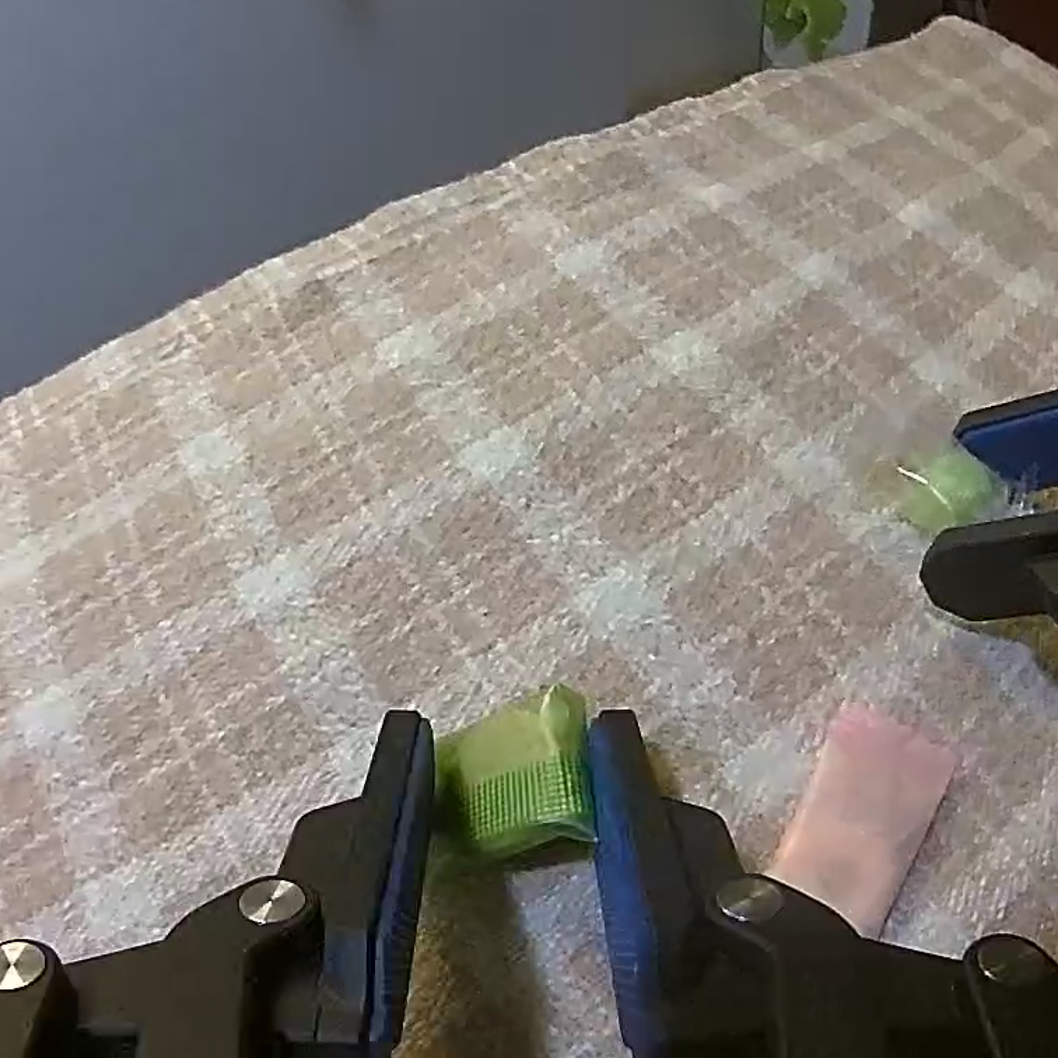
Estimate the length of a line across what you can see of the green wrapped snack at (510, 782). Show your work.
Actual size ≈ 2.3 cm
Endpoints: (506, 704), (515, 862)
Apparent size = sqrt((515 - 506)^2 + (862 - 704)^2) = 158 px
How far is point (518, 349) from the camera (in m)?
0.183
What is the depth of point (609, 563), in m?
0.149
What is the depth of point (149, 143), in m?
0.514
